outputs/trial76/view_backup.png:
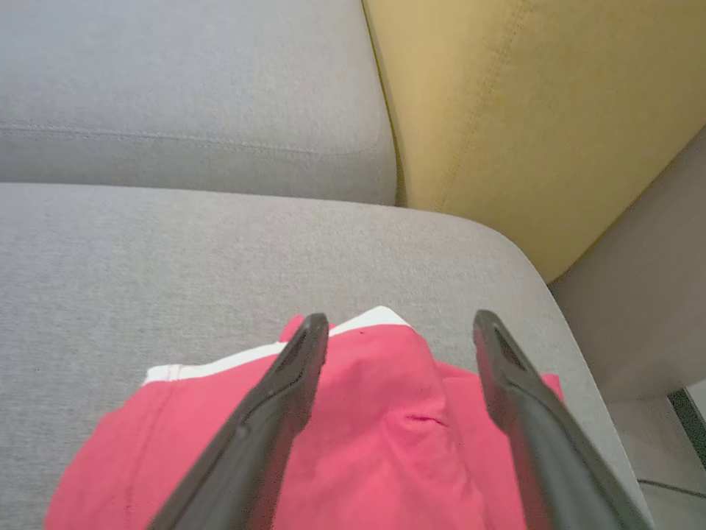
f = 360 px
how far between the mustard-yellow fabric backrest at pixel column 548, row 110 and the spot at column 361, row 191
Close to 22.6 cm.

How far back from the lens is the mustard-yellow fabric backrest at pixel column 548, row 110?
Its depth is about 35.0 cm.

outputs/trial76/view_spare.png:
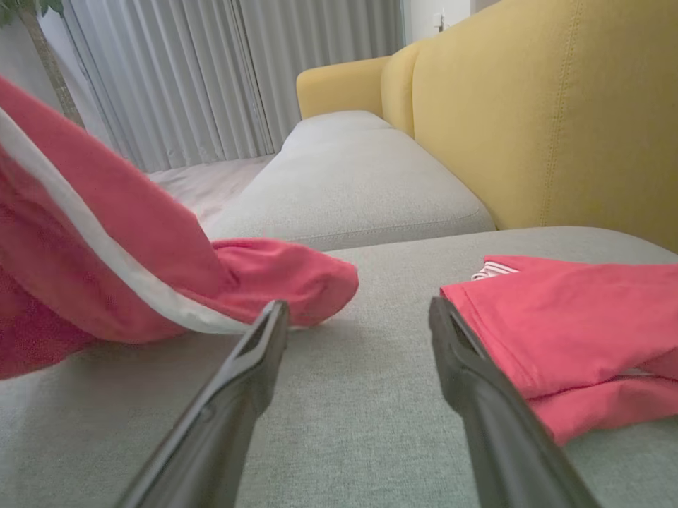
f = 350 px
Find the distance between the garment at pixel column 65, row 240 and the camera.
Around 20.1 cm.

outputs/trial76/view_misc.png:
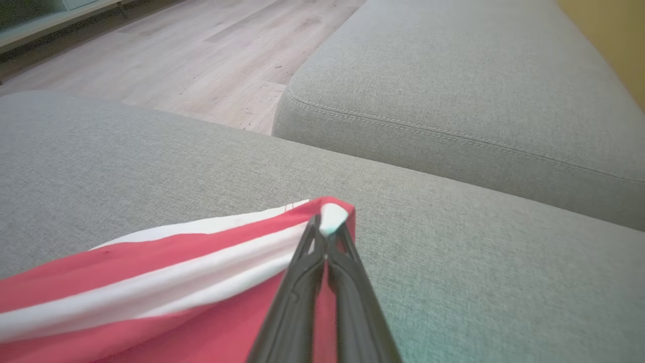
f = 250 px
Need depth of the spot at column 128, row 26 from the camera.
Close to 160.3 cm.

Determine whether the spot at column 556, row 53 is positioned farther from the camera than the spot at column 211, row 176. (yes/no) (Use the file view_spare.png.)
no

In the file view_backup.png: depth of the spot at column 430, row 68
I'd say 45.5 cm.

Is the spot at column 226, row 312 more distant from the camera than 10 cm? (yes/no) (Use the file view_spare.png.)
yes

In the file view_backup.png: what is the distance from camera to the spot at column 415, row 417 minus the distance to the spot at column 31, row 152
Depth difference is -23.6 cm.

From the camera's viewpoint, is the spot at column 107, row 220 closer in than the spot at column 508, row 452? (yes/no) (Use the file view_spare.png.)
no

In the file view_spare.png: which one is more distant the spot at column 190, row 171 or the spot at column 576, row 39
I'd go with the spot at column 190, row 171.

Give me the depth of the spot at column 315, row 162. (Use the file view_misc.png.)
Roughly 22.7 cm from the viewpoint.

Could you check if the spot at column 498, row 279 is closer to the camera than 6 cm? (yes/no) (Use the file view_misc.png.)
no

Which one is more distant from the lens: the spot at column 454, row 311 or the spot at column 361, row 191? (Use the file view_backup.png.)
The spot at column 361, row 191.

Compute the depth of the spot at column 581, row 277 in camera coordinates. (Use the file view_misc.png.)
Estimated at 15.0 cm.

